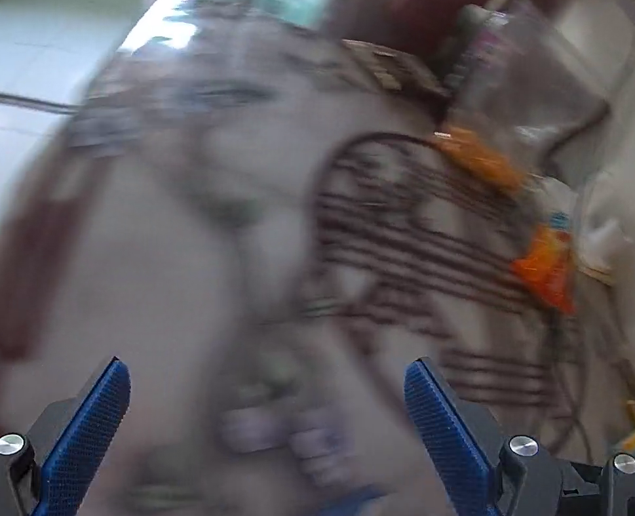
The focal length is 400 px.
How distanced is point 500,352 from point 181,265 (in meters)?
0.32

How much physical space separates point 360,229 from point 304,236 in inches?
2.50

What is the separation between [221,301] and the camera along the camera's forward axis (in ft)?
0.89

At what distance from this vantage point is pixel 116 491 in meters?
0.17

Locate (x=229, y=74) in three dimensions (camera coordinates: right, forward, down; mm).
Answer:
(-98, 426, -214)

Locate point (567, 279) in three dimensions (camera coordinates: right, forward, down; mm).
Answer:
(333, 459, 28)

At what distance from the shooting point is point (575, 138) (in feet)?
2.50

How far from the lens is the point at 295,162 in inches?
15.16

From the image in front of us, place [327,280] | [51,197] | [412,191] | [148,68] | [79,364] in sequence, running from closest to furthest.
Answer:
[79,364]
[51,197]
[327,280]
[148,68]
[412,191]

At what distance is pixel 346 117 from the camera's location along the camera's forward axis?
0.48m

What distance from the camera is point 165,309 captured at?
0.25 m

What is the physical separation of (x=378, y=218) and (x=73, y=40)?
6.028 ft

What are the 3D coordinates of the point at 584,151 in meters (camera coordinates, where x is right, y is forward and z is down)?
(0.619, 0.749, -0.236)

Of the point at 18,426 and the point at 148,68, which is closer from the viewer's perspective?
the point at 18,426

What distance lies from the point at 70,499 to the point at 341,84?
21.95 inches

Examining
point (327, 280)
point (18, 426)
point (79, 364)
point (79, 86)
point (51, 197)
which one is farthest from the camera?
point (79, 86)

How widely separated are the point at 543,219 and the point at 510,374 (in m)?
0.36

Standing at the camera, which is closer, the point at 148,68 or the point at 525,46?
the point at 148,68

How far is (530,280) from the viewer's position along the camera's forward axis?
45.0 centimetres

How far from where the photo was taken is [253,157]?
364 mm

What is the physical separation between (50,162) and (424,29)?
3.402ft

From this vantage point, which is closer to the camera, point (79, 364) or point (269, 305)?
point (79, 364)

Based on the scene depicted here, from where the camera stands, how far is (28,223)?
0.748 feet
